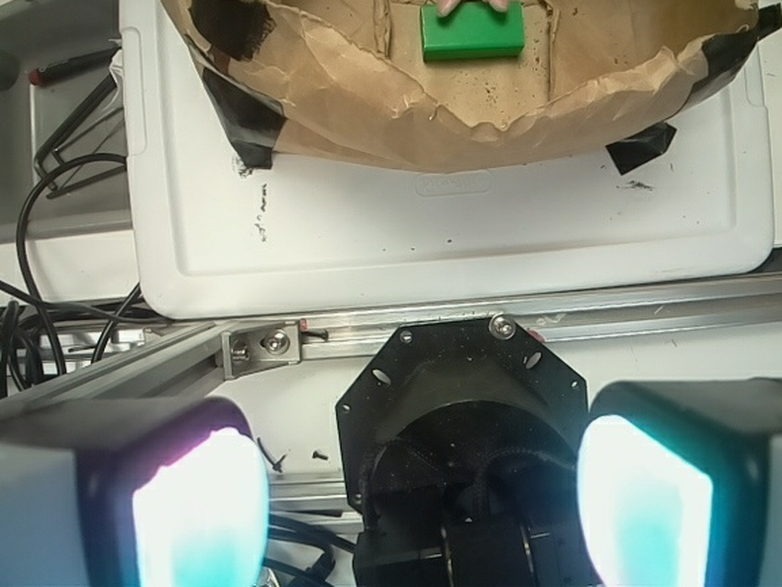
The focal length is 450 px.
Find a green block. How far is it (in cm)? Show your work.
Location: (470, 33)
Edge pixels: (422, 32), (524, 28)
Span in pixels = √((524 - 422)² + (32 - 28)²) = 102 px
Real span ≈ 6.2 cm
Depth = focal length × real span / span in pixels = 450 × 6.2 / 102 = 27.4 cm
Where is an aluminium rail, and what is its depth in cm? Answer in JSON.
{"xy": [359, 335], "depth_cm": 29.9}
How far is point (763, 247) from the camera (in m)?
0.282
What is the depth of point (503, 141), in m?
0.164
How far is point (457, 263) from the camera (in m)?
0.290
